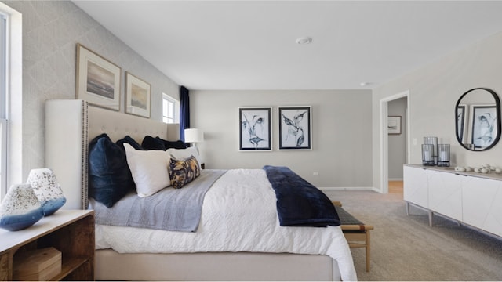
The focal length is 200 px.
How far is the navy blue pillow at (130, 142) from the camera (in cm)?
198.5
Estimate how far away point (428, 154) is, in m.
2.896
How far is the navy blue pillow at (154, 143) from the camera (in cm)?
249.0
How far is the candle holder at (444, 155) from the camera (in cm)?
273.3
